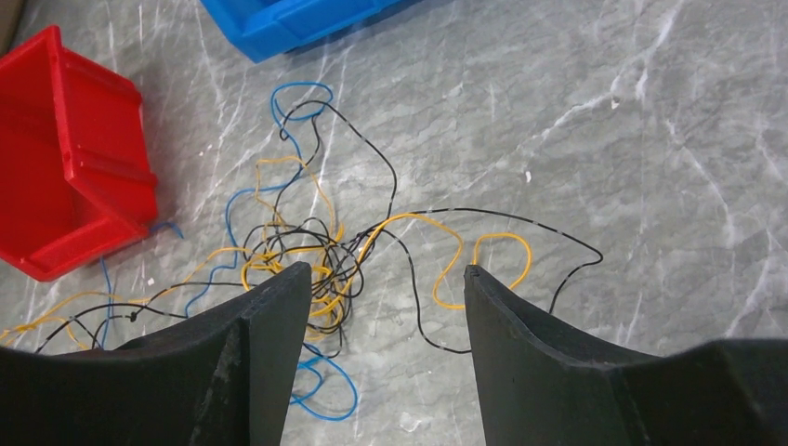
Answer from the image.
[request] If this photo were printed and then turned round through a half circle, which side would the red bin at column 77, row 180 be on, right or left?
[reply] right
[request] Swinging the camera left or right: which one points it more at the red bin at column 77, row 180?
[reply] left
